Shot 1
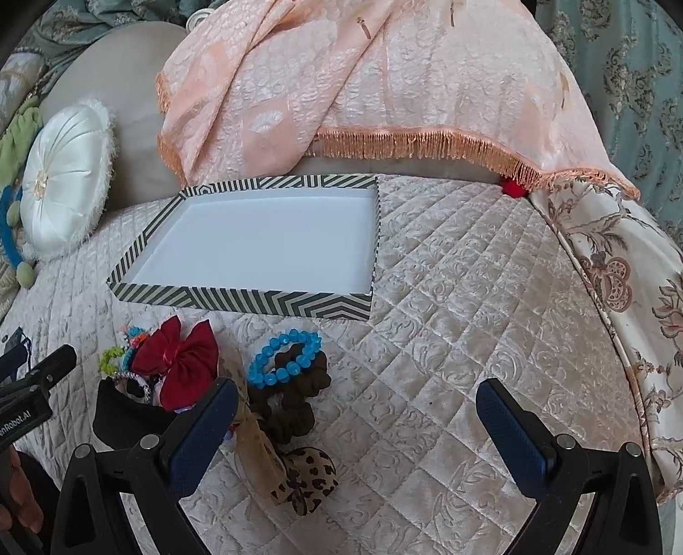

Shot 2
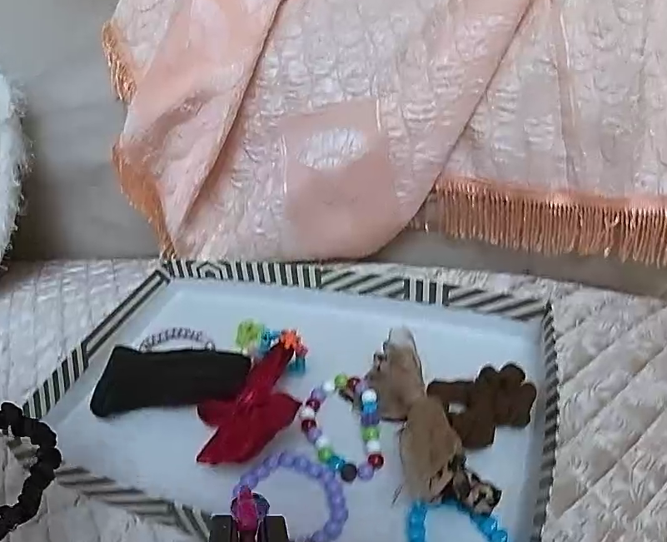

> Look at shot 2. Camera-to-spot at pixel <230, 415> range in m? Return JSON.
{"result_m": 0.300}
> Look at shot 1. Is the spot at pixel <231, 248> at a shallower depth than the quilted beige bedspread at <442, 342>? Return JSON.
{"result": false}
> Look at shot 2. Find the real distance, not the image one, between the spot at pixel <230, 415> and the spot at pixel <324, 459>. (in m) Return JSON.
{"result_m": 0.064}
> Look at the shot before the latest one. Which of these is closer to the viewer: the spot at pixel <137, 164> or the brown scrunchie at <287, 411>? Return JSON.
{"result": "brown scrunchie at <287, 411>"}
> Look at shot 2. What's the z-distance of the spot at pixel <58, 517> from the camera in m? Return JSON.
{"result_m": 0.259}
